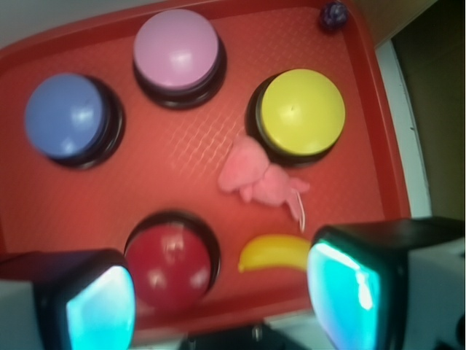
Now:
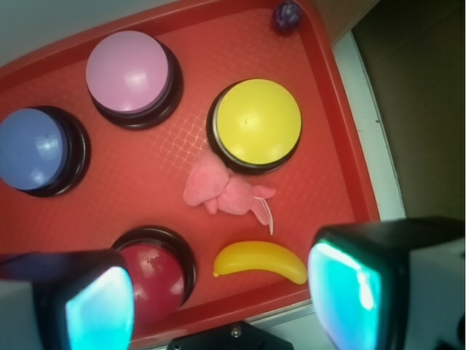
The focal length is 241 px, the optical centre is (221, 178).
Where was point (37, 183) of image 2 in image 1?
[67, 152]
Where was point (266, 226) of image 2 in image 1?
[297, 222]
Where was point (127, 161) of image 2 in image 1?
[161, 141]
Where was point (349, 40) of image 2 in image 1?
[388, 47]
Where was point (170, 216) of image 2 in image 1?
[199, 201]
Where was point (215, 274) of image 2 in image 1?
[240, 267]
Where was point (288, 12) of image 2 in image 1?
[337, 12]
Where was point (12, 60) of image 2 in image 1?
[55, 27]
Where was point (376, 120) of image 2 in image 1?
[411, 127]
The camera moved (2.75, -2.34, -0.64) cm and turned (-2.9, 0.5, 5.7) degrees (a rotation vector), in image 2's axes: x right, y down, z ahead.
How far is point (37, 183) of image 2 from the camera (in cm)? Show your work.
In image 1: (67, 152)
Lens distortion: too large to triangulate
Depth: about 19.2 cm
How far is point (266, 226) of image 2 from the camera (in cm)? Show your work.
In image 1: (297, 222)
Lens distortion: small
Without the rotation = (297, 222) rotated by (2.9, -0.5, -5.7) degrees = (298, 202)
Shift in x = 298 - 266 = 32 px
Pixels from centre = 298 - 221 = 77 px
Depth = (focal length * move right - pixels from centre * move ahead) / shift = (241 * 2.75 - 77 * (-0.64)) / 32 = (662.75 - (-49.28)) / 32 = 712.03 / 32 = 22.3 cm
